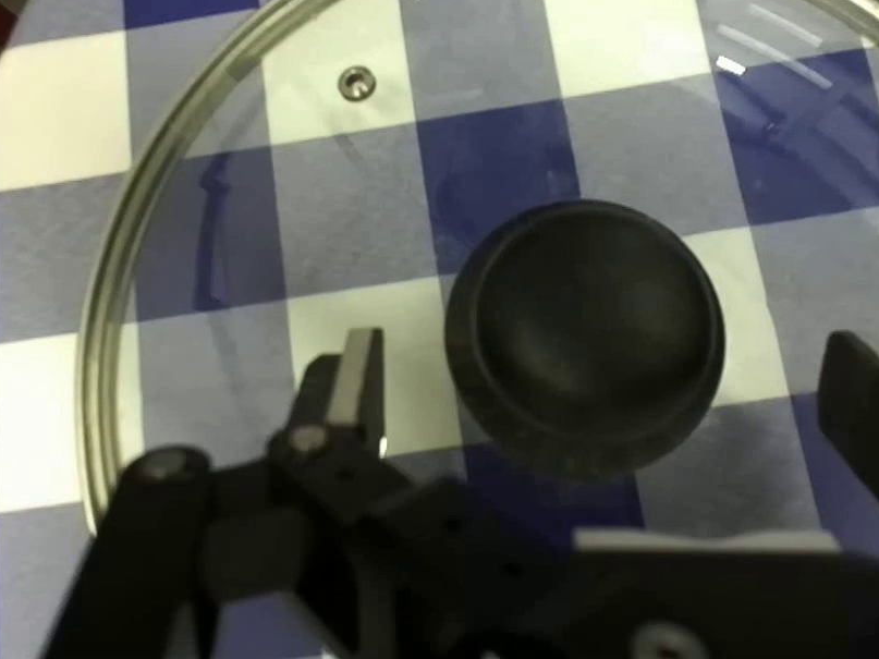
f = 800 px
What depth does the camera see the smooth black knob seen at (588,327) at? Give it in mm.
151 millimetres

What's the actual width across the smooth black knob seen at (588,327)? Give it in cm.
5.4 centimetres

